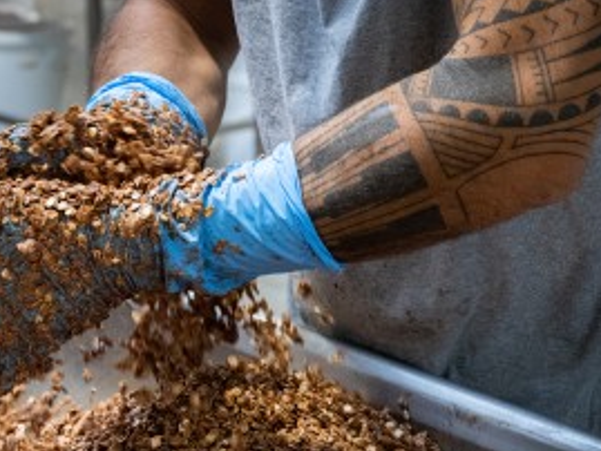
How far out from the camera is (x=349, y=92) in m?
1.41

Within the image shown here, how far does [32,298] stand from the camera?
1.24 meters

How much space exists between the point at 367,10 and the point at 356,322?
326mm

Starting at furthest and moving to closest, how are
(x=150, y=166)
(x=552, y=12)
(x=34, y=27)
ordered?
(x=34, y=27)
(x=150, y=166)
(x=552, y=12)

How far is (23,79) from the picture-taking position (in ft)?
15.1

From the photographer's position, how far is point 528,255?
1374 mm

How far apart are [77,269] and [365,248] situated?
0.25 meters

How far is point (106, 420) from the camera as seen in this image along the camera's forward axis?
4.79 ft

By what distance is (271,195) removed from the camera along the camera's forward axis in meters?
1.20

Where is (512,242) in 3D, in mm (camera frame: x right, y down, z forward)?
(201, 16, 1372)

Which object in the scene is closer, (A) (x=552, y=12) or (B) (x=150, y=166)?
(A) (x=552, y=12)

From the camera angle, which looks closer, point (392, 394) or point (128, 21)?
point (392, 394)

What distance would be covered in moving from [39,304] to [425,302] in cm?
39

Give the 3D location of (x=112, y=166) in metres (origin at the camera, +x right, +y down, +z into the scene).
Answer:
(-0.17, -0.05, 1.31)

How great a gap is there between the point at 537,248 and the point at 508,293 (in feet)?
0.18

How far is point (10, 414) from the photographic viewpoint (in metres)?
1.58

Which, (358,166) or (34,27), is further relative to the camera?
(34,27)

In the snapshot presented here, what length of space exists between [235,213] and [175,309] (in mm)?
201

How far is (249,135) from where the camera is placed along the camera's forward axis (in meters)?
5.39

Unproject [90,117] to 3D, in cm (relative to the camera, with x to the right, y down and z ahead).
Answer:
(-20, -10, 135)

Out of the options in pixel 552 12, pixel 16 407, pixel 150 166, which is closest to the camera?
pixel 552 12

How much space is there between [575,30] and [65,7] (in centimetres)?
637

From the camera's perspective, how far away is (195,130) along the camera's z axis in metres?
1.53
